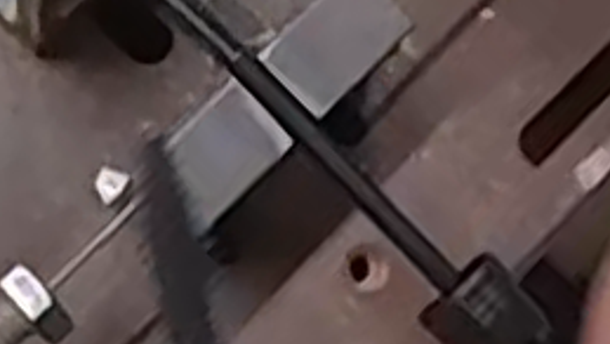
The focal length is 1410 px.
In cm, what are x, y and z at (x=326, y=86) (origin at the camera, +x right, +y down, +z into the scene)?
(0.3, -1.3, 21.6)

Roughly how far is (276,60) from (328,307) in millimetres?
50

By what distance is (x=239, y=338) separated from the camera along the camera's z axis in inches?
9.51

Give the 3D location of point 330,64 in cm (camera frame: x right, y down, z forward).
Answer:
(0.4, -1.6, 21.8)

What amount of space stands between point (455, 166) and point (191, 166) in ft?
0.193

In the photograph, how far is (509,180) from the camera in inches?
10.00

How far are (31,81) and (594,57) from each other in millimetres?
103

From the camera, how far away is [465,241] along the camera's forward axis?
25.1 centimetres

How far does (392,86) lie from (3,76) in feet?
0.221

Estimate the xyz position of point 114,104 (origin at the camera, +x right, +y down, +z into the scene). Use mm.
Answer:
(-33, -11, 242)

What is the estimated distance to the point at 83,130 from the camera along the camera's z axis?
9.46 inches

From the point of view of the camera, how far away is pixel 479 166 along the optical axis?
0.253 metres

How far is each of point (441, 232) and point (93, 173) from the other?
62 millimetres

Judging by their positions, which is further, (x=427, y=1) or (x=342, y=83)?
(x=427, y=1)

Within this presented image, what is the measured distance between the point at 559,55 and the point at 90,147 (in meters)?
0.087

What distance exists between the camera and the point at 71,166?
9.40 inches

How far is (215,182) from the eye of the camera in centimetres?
21.2

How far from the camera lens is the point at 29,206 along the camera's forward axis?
0.774ft

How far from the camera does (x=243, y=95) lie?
0.703ft
